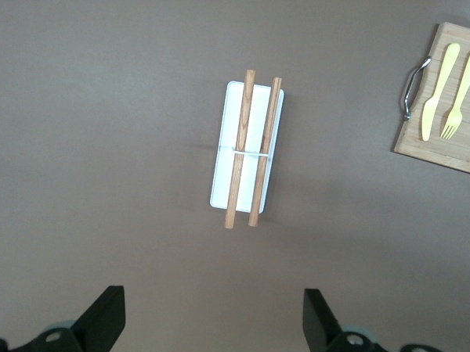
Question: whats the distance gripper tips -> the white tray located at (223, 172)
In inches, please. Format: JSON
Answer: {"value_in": 16.8}

